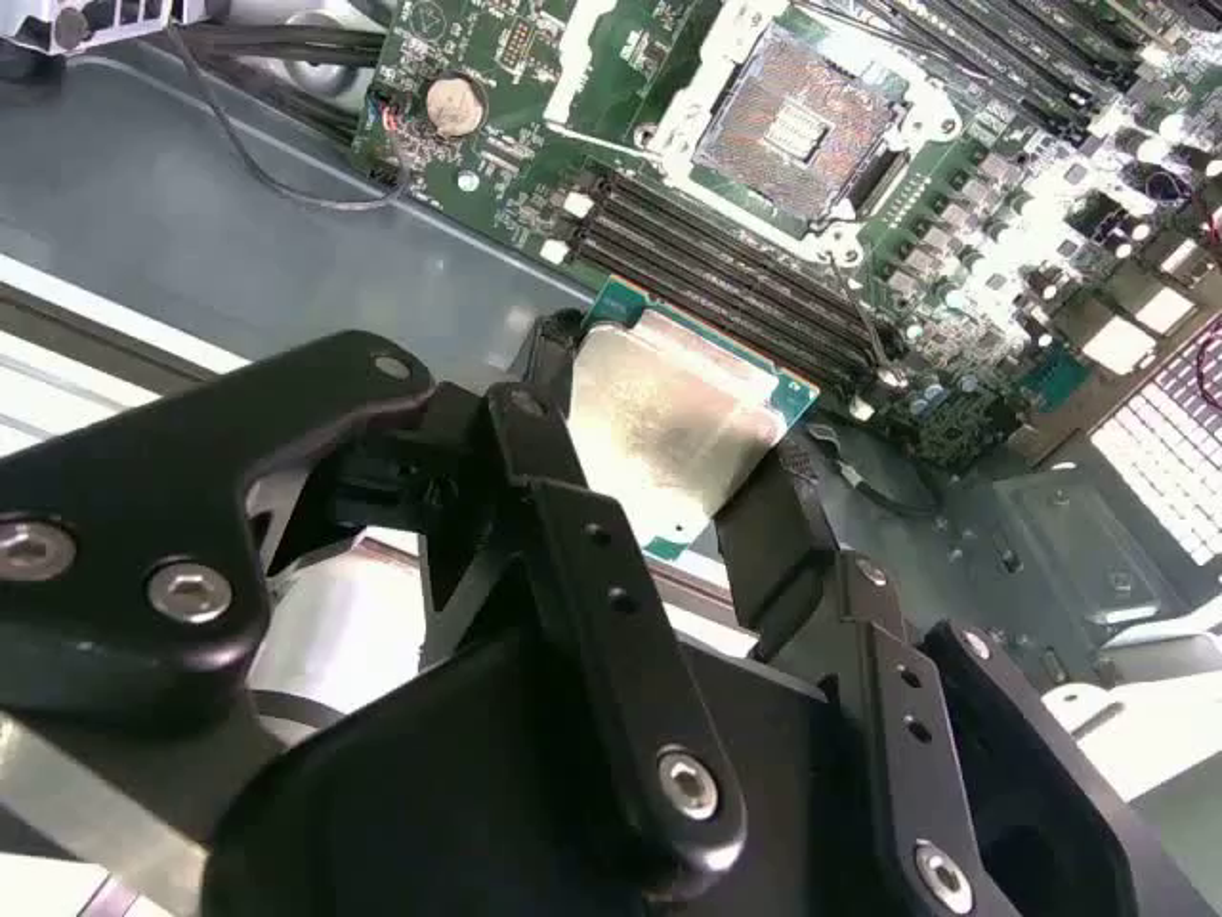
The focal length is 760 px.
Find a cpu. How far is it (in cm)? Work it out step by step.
Location: (659, 402)
Endpoints: (574, 381), (745, 477)
Size in the image = sqrt((745 - 574)^2 + (477 - 381)^2) = 196 px
Actual size: about 4.0 cm
Distance = focal length * actual size / size in the image = 760 * 4.0 / 196 = 15.5 cm
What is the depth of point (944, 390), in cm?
33.5
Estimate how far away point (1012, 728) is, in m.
0.101
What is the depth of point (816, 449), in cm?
31.9
